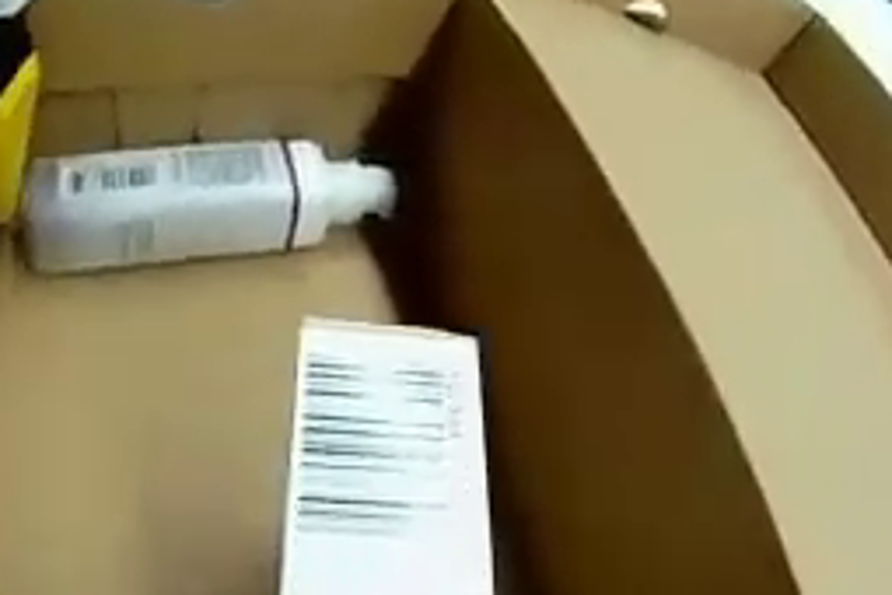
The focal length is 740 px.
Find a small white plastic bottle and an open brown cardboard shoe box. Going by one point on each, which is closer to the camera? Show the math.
Small white plastic bottle: pixel (194, 201), depth ~ 20.4 cm
Open brown cardboard shoe box: pixel (753, 460), depth ~ 11.9 cm
Comparison: 11.9 < 20.4
Closer to the camera: open brown cardboard shoe box
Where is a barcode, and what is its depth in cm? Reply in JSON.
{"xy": [379, 439], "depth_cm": 10.1}
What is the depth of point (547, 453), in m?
0.181
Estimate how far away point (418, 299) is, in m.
0.237
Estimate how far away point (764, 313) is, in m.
0.147
